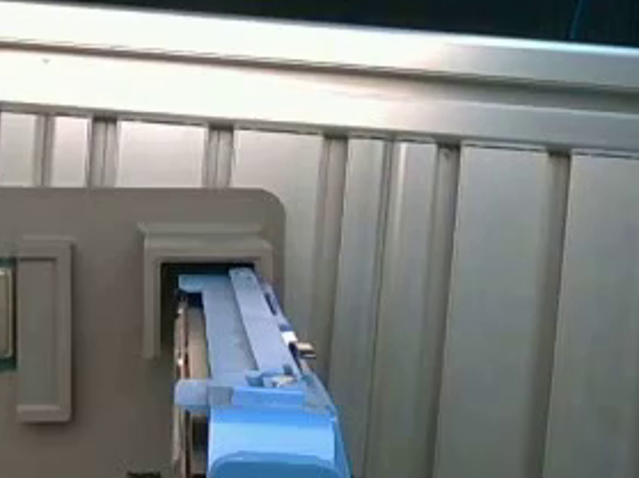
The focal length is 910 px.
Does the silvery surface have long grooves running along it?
Yes, it has several long grooves.
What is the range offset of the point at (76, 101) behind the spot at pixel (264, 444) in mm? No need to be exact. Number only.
175
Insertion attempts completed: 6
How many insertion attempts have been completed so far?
So far, 6 insertion attempts have been completed.
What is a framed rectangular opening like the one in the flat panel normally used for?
An opening like that normally lets something be inserted or passed through.
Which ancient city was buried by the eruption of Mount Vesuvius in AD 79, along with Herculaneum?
Pompeii was buried by that eruption.
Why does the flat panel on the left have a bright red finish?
It's greyish-brown, not red.
